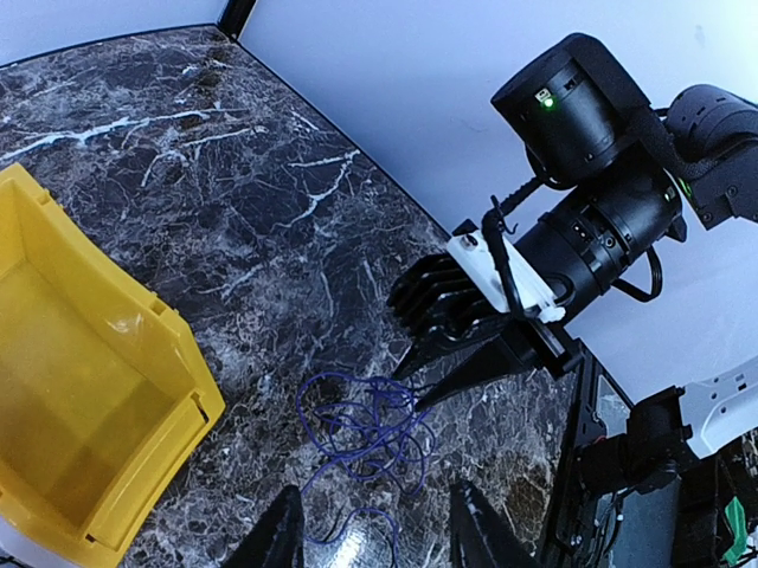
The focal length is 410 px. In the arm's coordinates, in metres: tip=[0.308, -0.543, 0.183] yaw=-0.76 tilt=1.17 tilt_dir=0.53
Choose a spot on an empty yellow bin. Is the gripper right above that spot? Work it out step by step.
Empty yellow bin: pixel (71, 392)
Going straight down, the gripper lands at: (226, 524)
Error right in the picture ≈ -0.108 m
Error up in the picture ≈ 0.054 m
Picture right, in the arm's axes = (cos(yaw), sin(yaw)) = (cos(-0.76), sin(-0.76)) = (0.725, -0.689)
Picture up, in the arm's axes = (-sin(yaw), cos(yaw)) = (0.689, 0.725)
Move = error right · picture right + error up · picture up = -0.108 · (0.725, -0.689) + 0.054 · (0.689, 0.725) = (-0.041, 0.114) m
Target = tip + move = (0.308, -0.543) + (-0.041, 0.114) = (0.267, -0.429) m
Length of the move = √((-0.041)² + 0.114²) = 0.121 m
Lined up (within 0.02 m)? 0.121 ≥ 0.02, so no
